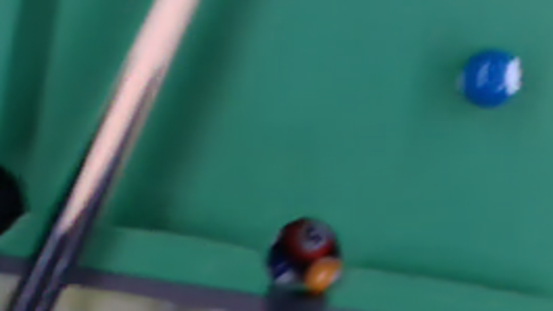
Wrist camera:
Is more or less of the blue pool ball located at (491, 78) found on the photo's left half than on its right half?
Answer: Less
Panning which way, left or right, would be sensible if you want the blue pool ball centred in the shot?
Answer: Right
